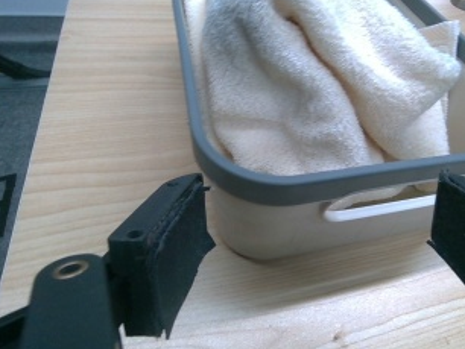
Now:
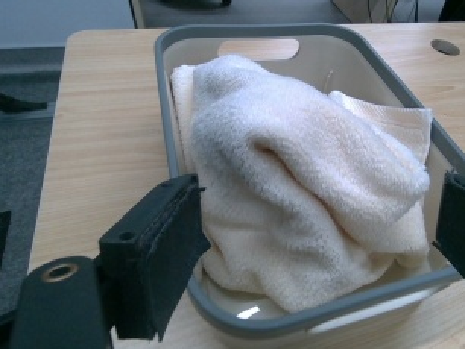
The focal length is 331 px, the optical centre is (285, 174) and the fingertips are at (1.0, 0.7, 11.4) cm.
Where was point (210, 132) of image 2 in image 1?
[225, 1]
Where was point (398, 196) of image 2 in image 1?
[427, 80]
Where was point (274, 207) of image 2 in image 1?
[291, 86]
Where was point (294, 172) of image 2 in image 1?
[315, 41]
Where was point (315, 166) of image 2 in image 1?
[338, 32]
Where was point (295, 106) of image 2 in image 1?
out of view
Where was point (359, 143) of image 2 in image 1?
[386, 20]
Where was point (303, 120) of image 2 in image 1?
out of view
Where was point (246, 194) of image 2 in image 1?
[261, 78]
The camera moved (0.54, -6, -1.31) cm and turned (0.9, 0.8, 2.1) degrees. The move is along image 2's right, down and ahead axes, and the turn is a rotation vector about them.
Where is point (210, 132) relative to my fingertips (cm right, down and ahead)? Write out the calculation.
In image 1: (225, 1)
Lens distortion: small
With the camera's turn undone = (225, 1) rotated by (-0.9, -0.8, -2.1) degrees = (215, 9)
Shift in y = 9 − 132 = -123 px
Pixels from centre = 9 − 174 = -165 px
Depth = (focal length × move down − pixels from centre × move ahead) / shift = (331 × (-6) − (-165) × (-1.31)) / (-123) = (-1986 − 216.15) / (-123) = -2202.15 / (-123) = 17.9 cm
Right of the camera = (x − centre x) × depth / focal length = (210 − 285) × 17.9 / 331 = -4.1 cm
Down from the camera = (y − centre y) × depth / focal length = (132 − 174) × 17.9 / 331 = -2.3 cm
From the fingertips = (right, down, depth) − fingertips = (-4.1, -2.3, 17.9) − (1.0, 0.7, 11.4) = (-5.1, -3.0, 6.5) cm
Between the fingers? no
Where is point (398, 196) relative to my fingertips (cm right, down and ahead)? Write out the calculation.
In image 1: (427, 80)
Lens distortion: small
With the camera's turn undone = (427, 80) rotated by (-0.9, -0.8, -2.1) degrees = (418, 81)
Shift in y = 81 − 196 = -115 px
Pixels from centre = 81 − 174 = -93 px
Depth = (focal length × move down − pixels from centre × move ahead) / shift = (331 × (-6) − (-93) × (-1.31)) / (-115) = (-1986 − 121.83) / (-115) = -2107.83 / (-115) = 18.3 cm
Right of the camera = (x − centre x) × depth / focal length = (398 − 285) × 18.3 / 331 = 6.2 cm
Down from the camera = (y − centre y) × depth / focal length = (196 − 174) × 18.3 / 331 = 1.2 cm
From the fingertips = (right, down, depth) − fingertips = (6.2, 1.2, 18.3) − (1.0, 0.7, 11.4) = (5.2, 0.5, 6.9) cm
Between the fingers? no
